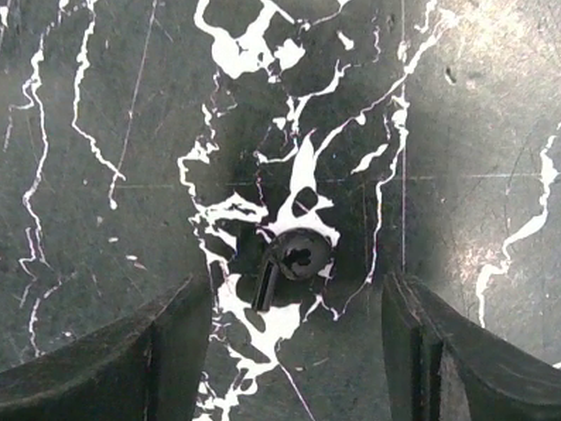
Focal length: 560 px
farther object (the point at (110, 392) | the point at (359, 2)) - The point at (359, 2).
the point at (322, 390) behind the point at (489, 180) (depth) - 0.03 m.
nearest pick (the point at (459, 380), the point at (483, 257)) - The point at (459, 380).
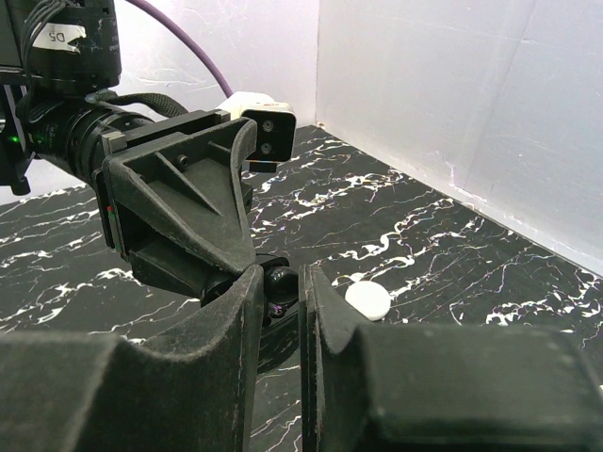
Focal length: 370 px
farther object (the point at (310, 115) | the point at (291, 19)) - The point at (310, 115).
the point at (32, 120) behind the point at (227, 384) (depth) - 0.16 m.
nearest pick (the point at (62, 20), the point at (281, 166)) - The point at (62, 20).
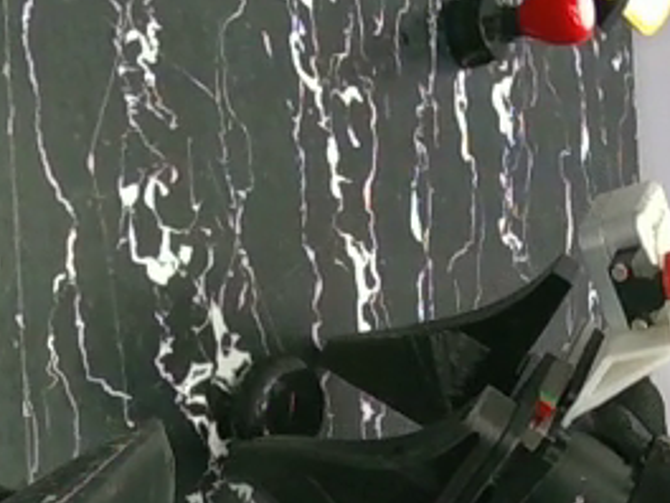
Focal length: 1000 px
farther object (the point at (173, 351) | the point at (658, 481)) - The point at (173, 351).
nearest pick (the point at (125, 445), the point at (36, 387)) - The point at (125, 445).
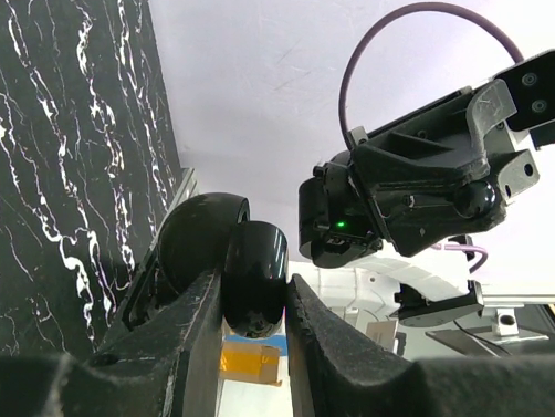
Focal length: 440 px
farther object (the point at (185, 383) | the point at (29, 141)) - The point at (29, 141).
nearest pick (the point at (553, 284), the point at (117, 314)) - The point at (117, 314).
